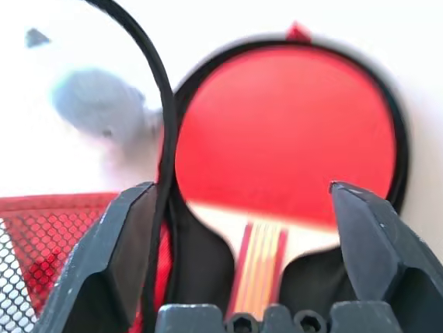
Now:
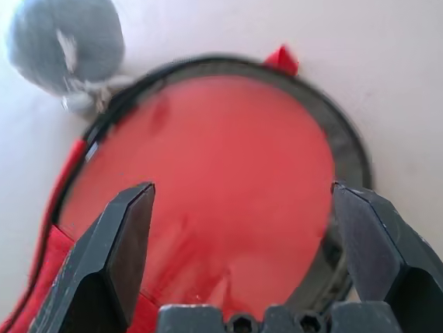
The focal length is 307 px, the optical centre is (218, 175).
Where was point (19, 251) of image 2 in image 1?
out of view
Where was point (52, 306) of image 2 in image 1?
on the gripper
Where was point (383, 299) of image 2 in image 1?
on the gripper
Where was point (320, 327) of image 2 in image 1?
on the gripper
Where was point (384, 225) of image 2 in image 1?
on the gripper
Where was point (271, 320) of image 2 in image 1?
on the gripper
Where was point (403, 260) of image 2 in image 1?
on the gripper
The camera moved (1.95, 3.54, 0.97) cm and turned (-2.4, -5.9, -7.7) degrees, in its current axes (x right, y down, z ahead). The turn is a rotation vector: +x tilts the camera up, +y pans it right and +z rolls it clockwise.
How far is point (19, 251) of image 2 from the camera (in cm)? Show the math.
Match in image 1: out of view, so can't triangulate
Depth ≈ 18.6 cm
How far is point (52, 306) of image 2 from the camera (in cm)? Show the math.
Match in image 1: it moves with the camera, so can't triangulate
Depth ≈ 6.6 cm
